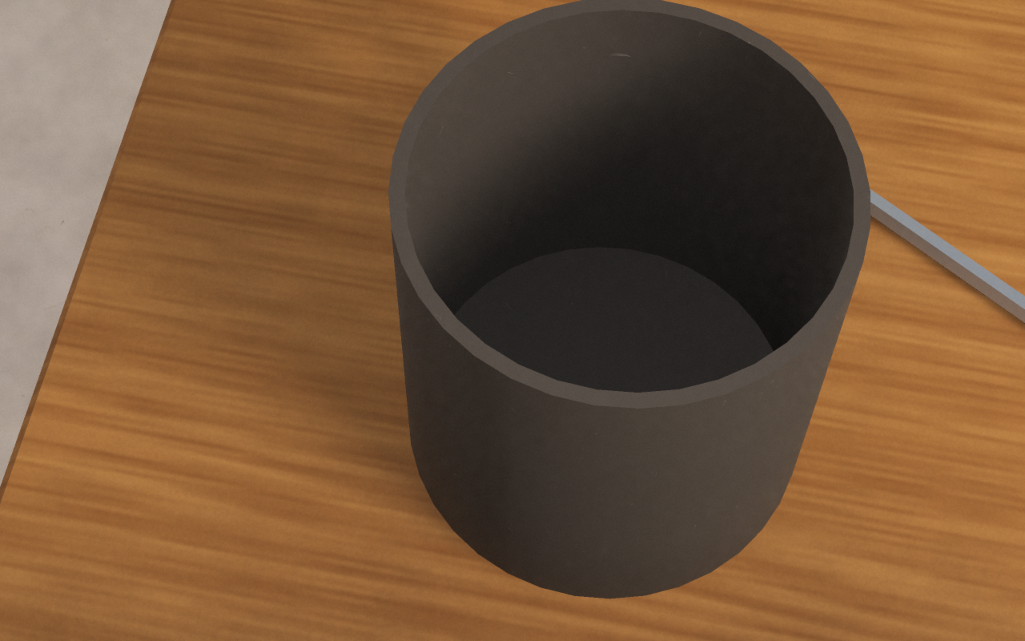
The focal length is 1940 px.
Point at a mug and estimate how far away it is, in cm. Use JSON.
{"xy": [621, 272], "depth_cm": 44.2}
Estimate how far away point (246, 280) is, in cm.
44.5
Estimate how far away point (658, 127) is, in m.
0.40
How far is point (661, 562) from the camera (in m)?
0.39
